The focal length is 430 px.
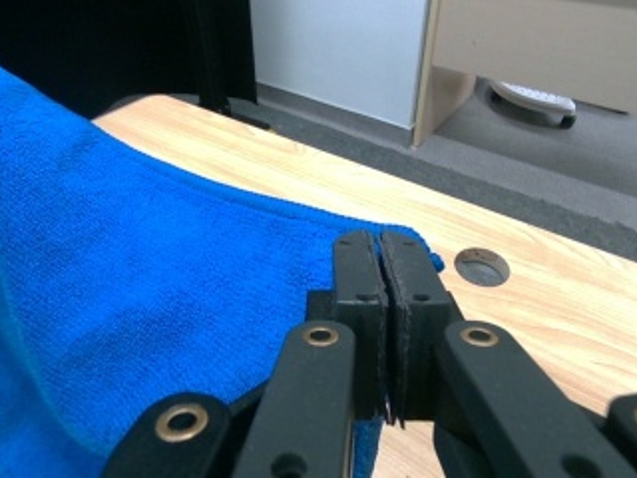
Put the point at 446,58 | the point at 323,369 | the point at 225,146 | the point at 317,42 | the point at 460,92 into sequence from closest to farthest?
the point at 323,369 < the point at 225,146 < the point at 446,58 < the point at 317,42 < the point at 460,92

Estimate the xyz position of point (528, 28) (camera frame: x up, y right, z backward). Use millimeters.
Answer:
(613, 613, -1229)

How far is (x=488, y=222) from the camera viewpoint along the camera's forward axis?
43.4 cm

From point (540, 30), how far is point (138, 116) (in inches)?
45.43

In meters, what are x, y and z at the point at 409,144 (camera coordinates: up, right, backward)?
(0.363, 0.349, -1.649)

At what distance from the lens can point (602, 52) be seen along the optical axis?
1148 millimetres

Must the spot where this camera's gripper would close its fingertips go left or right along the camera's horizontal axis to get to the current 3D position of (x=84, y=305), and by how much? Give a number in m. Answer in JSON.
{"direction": "left", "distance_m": 0.088}

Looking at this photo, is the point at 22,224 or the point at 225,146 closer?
the point at 22,224

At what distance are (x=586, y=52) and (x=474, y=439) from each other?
1438 mm

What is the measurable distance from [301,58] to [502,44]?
31.13 inches

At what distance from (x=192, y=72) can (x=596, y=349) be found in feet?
5.646

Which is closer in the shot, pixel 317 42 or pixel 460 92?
pixel 317 42

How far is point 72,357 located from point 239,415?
9.3cm

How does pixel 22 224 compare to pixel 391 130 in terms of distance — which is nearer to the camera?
pixel 22 224

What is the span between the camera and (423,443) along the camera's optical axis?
27.6cm

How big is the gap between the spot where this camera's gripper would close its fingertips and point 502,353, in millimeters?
52

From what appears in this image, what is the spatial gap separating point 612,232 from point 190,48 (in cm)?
156.7

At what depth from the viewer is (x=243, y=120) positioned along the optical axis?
1.851 meters

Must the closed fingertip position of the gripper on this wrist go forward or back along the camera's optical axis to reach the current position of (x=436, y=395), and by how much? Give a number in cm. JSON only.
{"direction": "back", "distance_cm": 3.7}

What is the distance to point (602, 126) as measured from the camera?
172.3 centimetres

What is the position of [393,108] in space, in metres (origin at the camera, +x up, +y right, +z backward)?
(0.491, 0.283, -1.618)

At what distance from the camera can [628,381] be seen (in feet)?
0.990

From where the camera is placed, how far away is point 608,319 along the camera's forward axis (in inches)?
13.48

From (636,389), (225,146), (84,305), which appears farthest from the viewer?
(225,146)

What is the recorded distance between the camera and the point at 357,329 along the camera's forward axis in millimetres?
77

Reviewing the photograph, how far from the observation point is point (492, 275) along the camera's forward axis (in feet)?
1.253

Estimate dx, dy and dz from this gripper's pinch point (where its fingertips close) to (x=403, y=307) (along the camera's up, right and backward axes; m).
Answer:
(-0.006, 0.002, 0.035)
